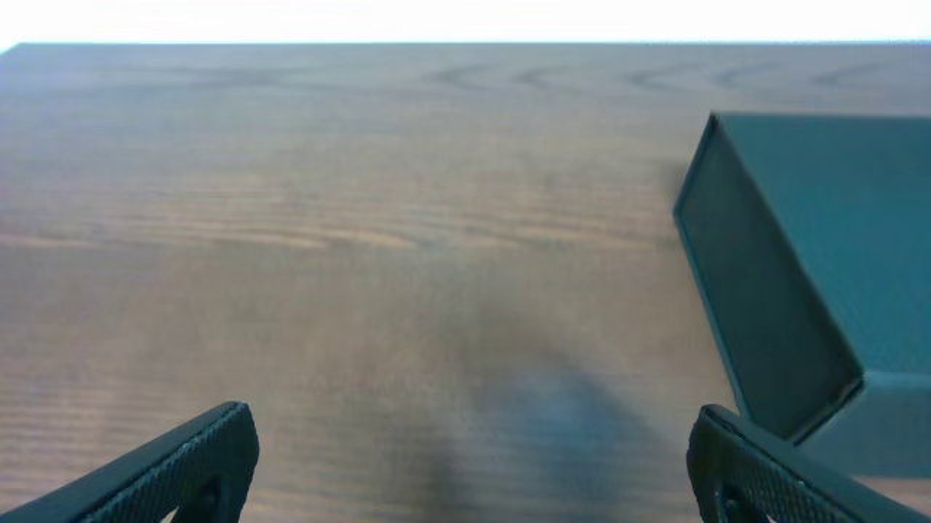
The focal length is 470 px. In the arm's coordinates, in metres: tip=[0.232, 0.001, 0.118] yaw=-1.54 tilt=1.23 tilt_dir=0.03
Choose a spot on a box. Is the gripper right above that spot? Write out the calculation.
Box: at (803, 205)
Where the gripper would land: below the image
Gap right in the image ≈ 0.157 m
Gap up in the image ≈ 0.130 m
Image right, in the arm's axes = (cos(yaw), sin(yaw)) = (cos(-1.54), sin(-1.54)) = (0.031, -1.000)
Image up, in the arm's axes = (-sin(yaw), cos(yaw)) = (1.000, 0.031)
Move = gap right × image right + gap up × image up = 0.157 × (0.031, -1.000) + 0.130 × (1.000, 0.031) = (0.135, -0.153) m
Target = tip + move = (0.232, 0.001) + (0.135, -0.153) = (0.367, -0.152) m
Length of the move = √(0.135² + (-0.153)²) = 0.204 m
Lined up (within 0.02 m)? 0.204 ≥ 0.02, so no
